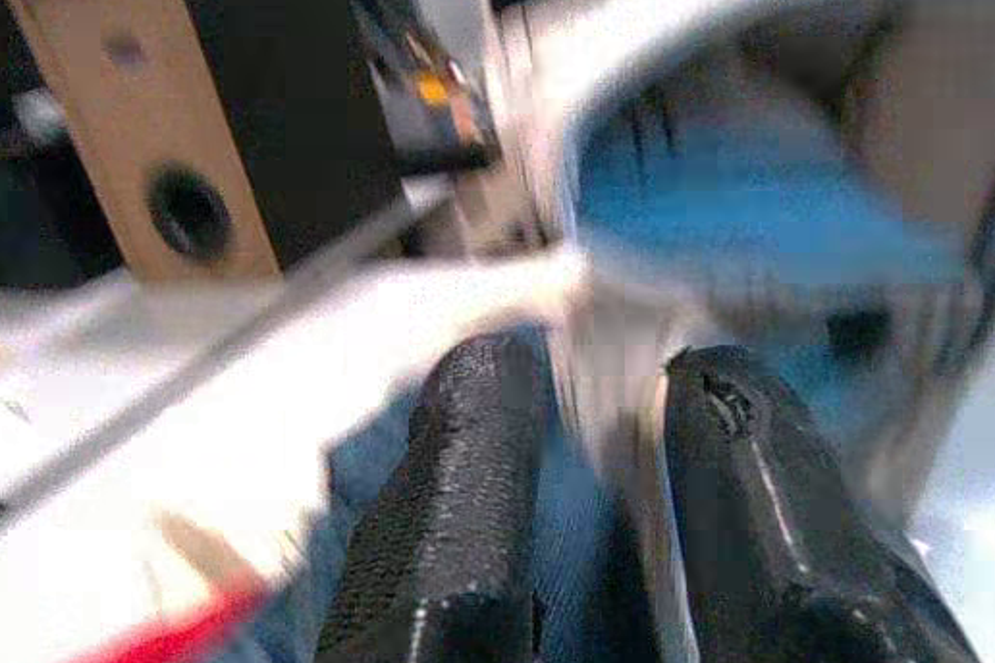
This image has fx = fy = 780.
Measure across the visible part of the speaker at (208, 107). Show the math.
Actual size ~ 32.5 cm
Opposite edges: (76, 140), (366, 68)
Size in the image = sqrt((366 - 76)**2 + (140 - 68)**2) = 299 px
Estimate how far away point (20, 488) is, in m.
0.54
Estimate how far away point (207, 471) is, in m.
0.49
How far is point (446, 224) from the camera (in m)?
1.12
